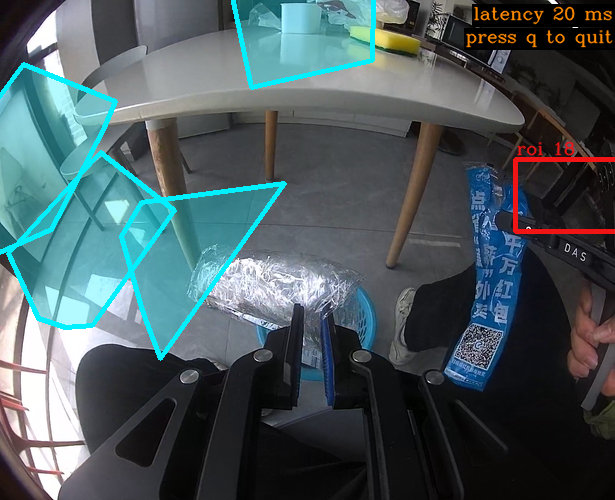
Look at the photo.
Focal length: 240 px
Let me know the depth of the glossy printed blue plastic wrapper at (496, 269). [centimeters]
17.4 cm
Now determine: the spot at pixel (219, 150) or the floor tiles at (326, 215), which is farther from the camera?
the spot at pixel (219, 150)
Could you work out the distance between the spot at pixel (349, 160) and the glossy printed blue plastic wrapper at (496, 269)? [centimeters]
116.8 cm
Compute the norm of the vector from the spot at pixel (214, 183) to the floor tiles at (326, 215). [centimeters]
57.7 cm
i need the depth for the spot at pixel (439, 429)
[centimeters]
4.4 cm
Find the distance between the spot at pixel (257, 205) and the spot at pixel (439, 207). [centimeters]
90.9 cm
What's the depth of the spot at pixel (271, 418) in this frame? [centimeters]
58.3 cm
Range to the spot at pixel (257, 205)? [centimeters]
100.4 cm
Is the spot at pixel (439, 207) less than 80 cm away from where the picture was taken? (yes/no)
no
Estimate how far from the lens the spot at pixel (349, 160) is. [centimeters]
121.6 cm
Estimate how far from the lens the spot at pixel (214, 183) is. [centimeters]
106.8 cm
